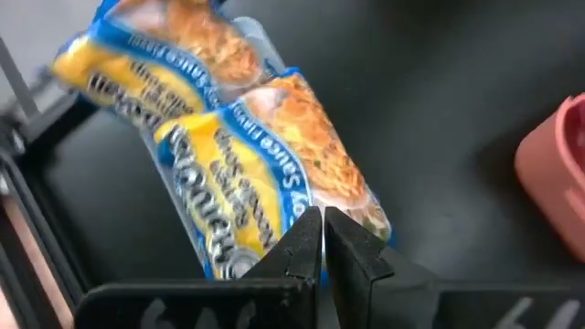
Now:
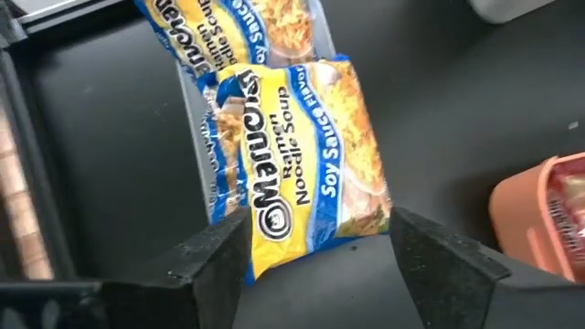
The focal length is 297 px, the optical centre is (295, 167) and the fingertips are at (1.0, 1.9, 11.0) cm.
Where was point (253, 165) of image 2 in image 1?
[205, 223]
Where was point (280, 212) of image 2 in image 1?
[244, 261]
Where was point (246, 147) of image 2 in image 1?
[192, 207]
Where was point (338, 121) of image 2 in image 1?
[293, 142]
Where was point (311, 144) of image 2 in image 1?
[265, 179]
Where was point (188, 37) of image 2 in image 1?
[136, 104]
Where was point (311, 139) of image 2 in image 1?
[263, 174]
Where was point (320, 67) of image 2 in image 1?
[259, 93]
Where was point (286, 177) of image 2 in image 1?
[242, 224]
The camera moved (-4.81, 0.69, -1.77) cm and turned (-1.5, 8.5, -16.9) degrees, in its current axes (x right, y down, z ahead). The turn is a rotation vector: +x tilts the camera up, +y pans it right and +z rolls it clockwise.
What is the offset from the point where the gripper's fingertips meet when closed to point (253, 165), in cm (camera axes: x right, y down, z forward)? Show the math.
Match in image 1: (205, 223)
Lens distortion: small
Without the rotation = (205, 223) rotated by (1.5, -8.5, 16.9) degrees = (143, 181)
Parallax in x = 143 − 253 = -110 px
Pixels from centre = 143 − 295 = -152 px
Depth = (focal length × move right − pixels from centre × move ahead) / parallax = (297 × (-4.81) − (-152) × (-1.77)) / (-110) = (-1428.57 − 269.04) / (-110) = -1697.61 / (-110) = 15.4 cm
Right of the camera = (x − centre x) × depth / focal length = (253 − 295) × 15.4 / 297 = -2.2 cm
Down from the camera = (y − centre y) × depth / focal length = (165 − 167) × 15.4 / 297 = -0.1 cm
Offset = (right, down, depth) − fingertips = (-2.2, -0.1, 15.4) − (1.0, 1.9, 11.0) = (-3.2, -2.0, 4.4) cm
Is that point where the fingertips would close? no
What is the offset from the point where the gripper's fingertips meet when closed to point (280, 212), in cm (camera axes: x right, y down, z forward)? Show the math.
Match in image 1: (244, 261)
Lens distortion: small
Without the rotation = (244, 261) rotated by (1.5, -8.5, 16.9) degrees = (173, 230)
Parallax in x = 173 − 280 = -107 px
Pixels from centre = 173 − 295 = -122 px
Depth = (focal length × move right − pixels from centre × move ahead) / parallax = (297 × (-4.81) − (-122) × (-1.77)) / (-107) = (-1428.57 − 215.94) / (-107) = -1644.51 / (-107) = 15.4 cm
Right of the camera = (x − centre x) × depth / focal length = (280 − 295) × 15.4 / 297 = -0.8 cm
Down from the camera = (y − centre y) × depth / focal length = (212 − 167) × 15.4 / 297 = 2.3 cm
Offset = (right, down, depth) − fingertips = (-0.8, 2.3, 15.4) − (1.0, 1.9, 11.0) = (-1.8, 0.4, 4.4) cm
Is that point where the fingertips would close? no
